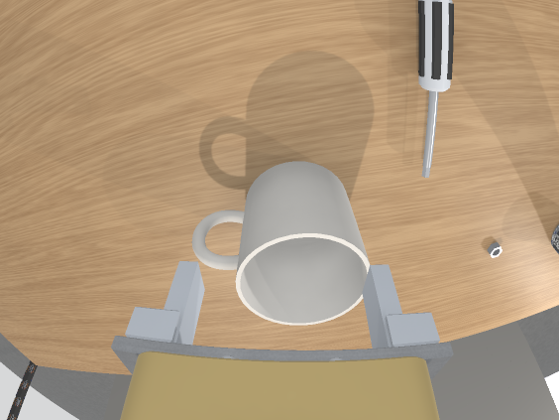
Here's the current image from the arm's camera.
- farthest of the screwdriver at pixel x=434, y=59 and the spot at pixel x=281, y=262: the spot at pixel x=281, y=262
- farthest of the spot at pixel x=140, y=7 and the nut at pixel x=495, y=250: the nut at pixel x=495, y=250
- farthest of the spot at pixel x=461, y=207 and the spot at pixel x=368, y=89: the spot at pixel x=461, y=207
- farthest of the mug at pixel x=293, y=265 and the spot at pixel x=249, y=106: the mug at pixel x=293, y=265
